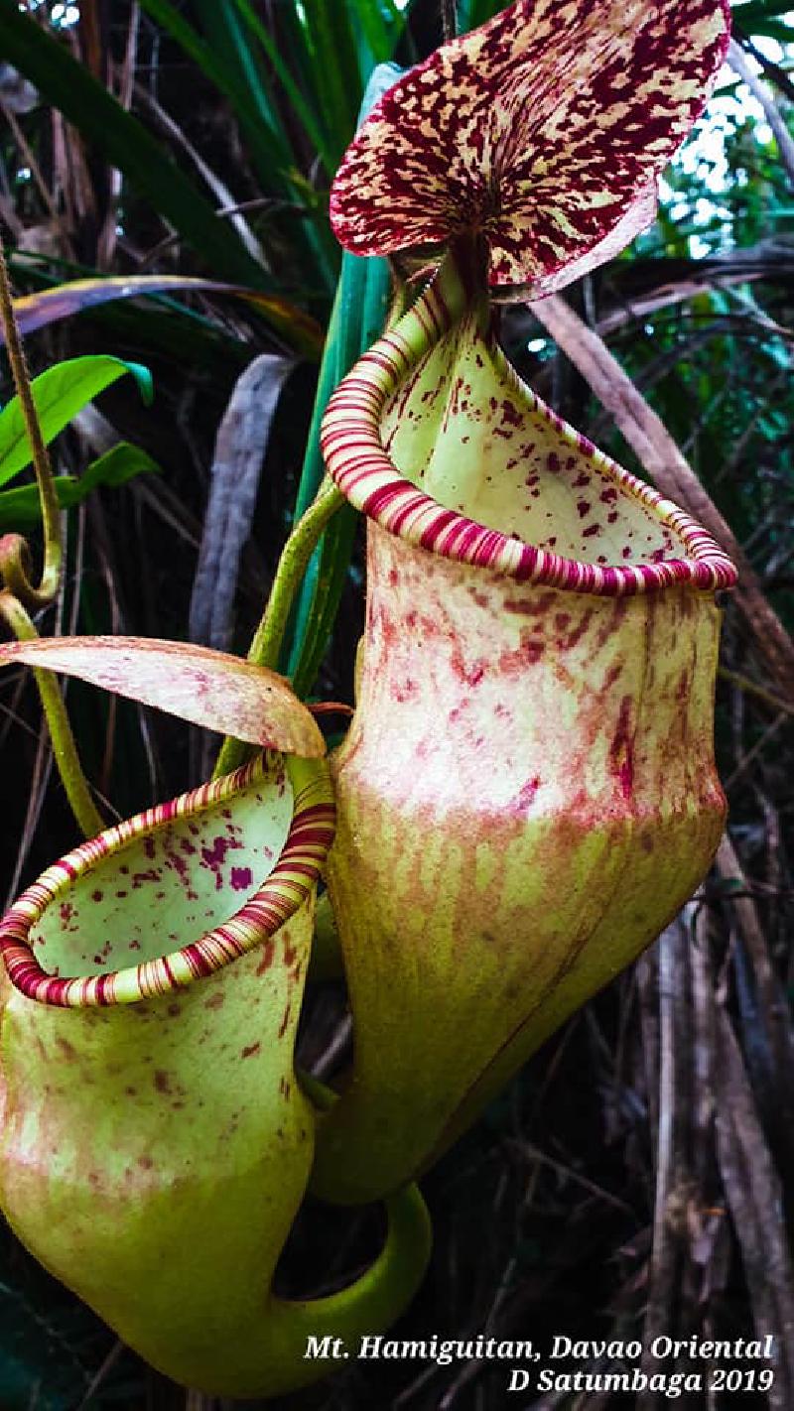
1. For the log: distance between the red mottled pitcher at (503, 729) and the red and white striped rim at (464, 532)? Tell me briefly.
Around 3.5cm.
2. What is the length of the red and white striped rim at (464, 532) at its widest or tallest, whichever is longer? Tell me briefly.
About 7.8cm.
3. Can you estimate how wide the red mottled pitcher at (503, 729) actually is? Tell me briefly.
Looks like 6.3cm.
